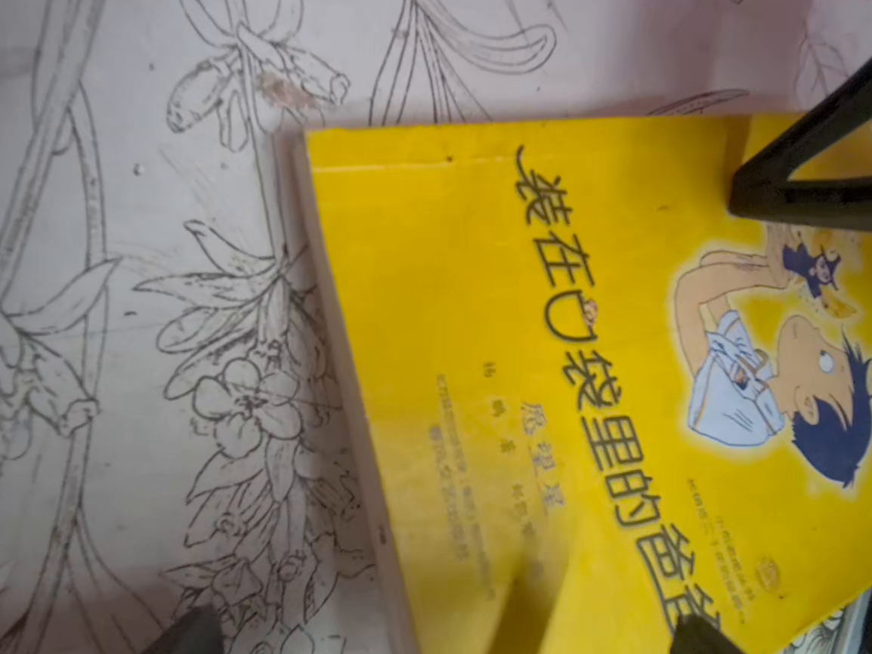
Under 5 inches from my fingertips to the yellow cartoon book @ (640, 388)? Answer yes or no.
yes

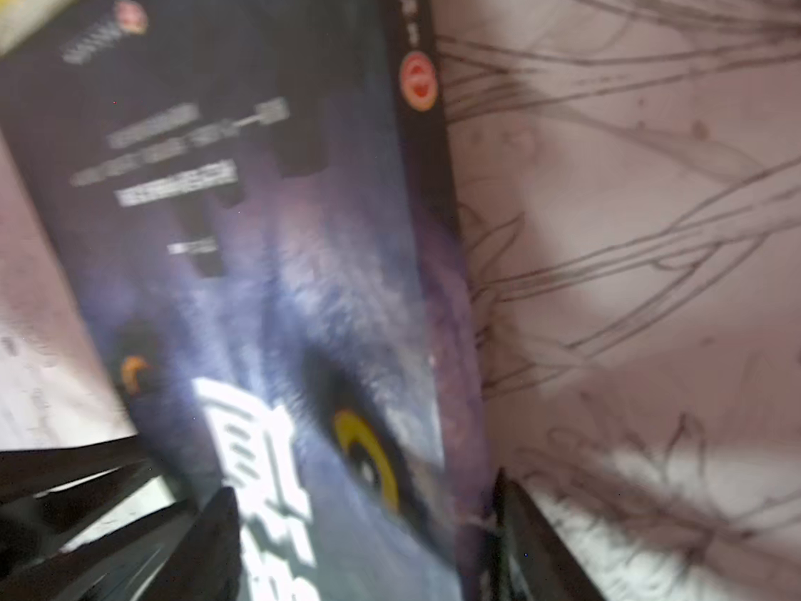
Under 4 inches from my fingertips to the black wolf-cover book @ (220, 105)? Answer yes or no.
yes

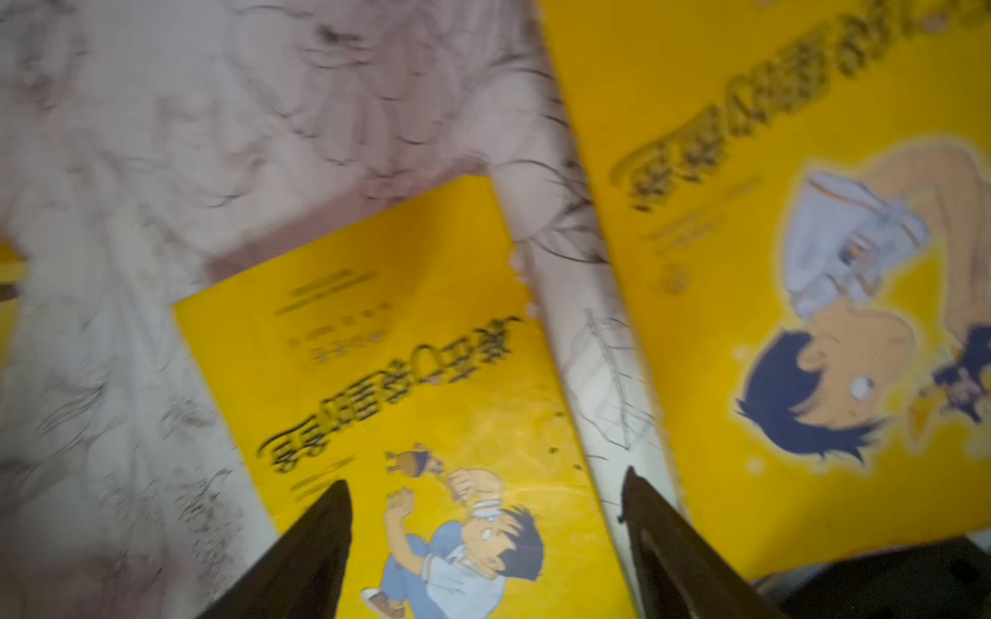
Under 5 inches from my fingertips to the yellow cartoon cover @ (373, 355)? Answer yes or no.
yes

